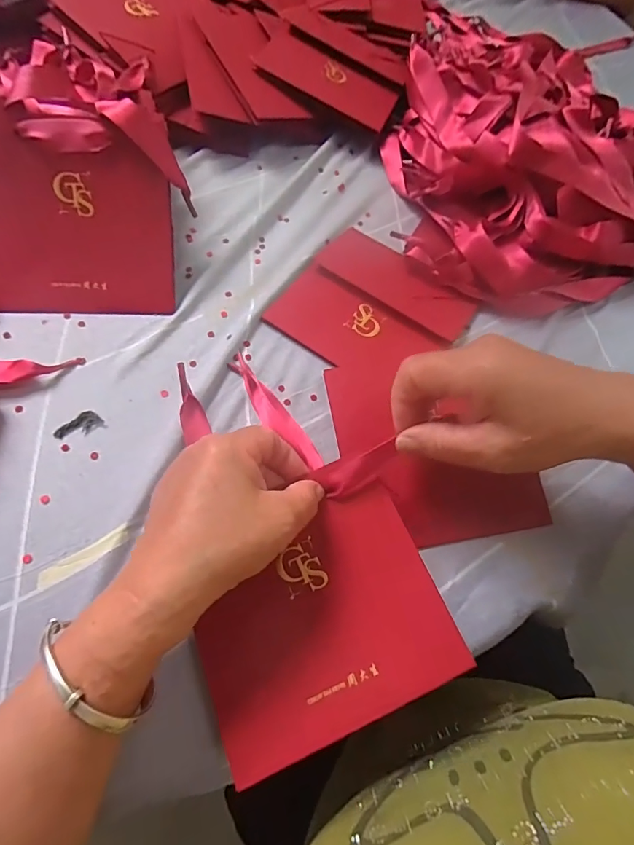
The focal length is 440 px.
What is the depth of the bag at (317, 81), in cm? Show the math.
Opposite edges: (264, 46), (390, 116)
True size ≈ 14.8 cm
Size in the image = √((390 - 264)² + (116 - 46)²) = 144 px
Depth = focal length · true size / size in the image = 440 · 14.8 / 144 = 45.2 cm
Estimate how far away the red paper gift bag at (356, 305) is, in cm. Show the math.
Opposite edges: (316, 255), (451, 343)
True size ≈ 13.6 cm
Size in the image = √((451 - 316)² + (343 - 255)²) = 161 px
Depth = focal length · true size / size in the image = 440 · 13.6 / 161 = 37.2 cm
